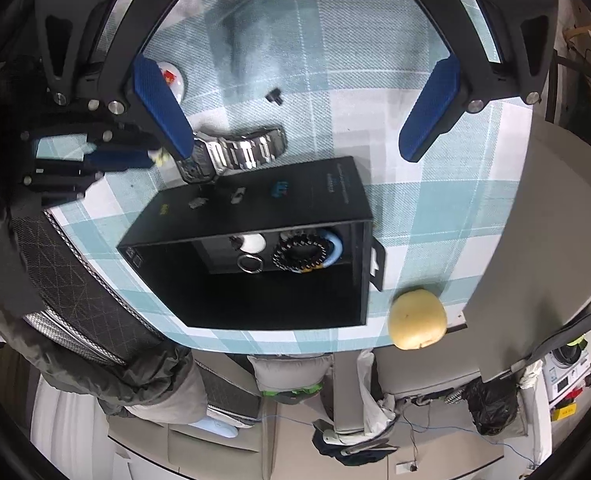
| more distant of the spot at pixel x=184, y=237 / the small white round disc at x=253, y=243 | The small white round disc at x=253, y=243. |
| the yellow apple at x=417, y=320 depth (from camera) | 9.0 inches. |
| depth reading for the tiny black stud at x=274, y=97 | 5.2 inches. |
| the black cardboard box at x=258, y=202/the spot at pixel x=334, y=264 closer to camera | The black cardboard box at x=258, y=202. |
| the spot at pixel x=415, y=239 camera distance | 8.4 inches. |
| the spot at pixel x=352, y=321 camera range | 7.5 inches. |
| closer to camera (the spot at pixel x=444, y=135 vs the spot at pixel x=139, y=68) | The spot at pixel x=139, y=68. |
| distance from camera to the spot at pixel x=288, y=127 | 5.9 inches. |
